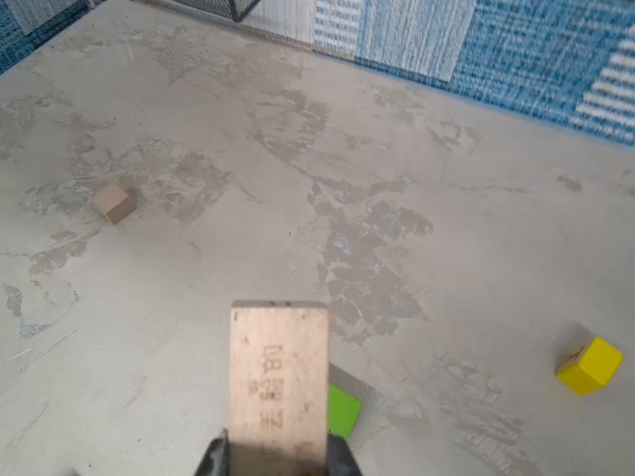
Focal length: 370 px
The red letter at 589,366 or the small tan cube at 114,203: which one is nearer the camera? red letter
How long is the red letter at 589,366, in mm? 40
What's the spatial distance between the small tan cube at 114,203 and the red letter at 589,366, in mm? 421
